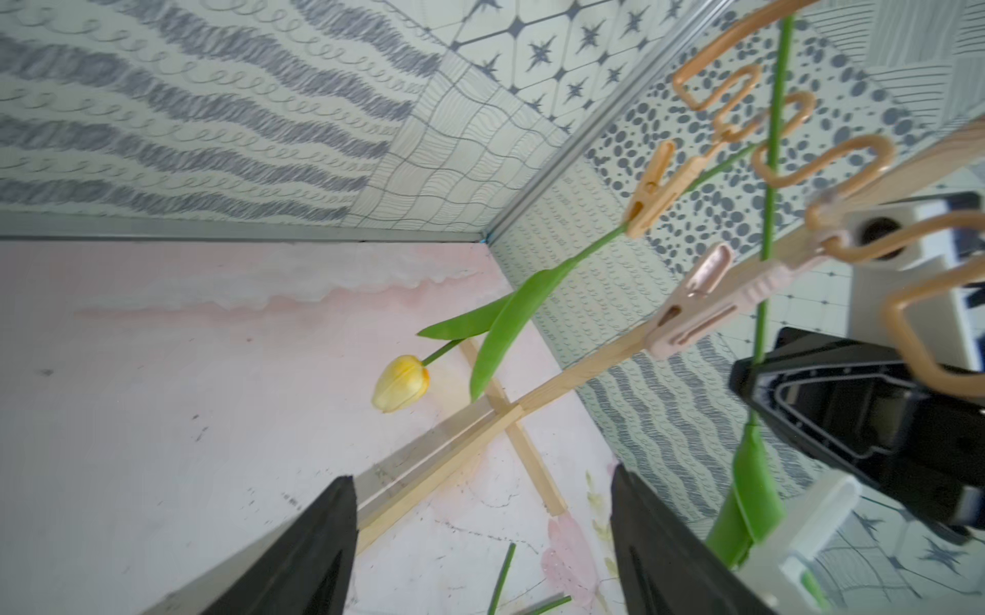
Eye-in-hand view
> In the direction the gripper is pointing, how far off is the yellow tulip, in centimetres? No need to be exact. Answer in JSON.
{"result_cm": 14}
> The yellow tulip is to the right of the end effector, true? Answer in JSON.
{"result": false}
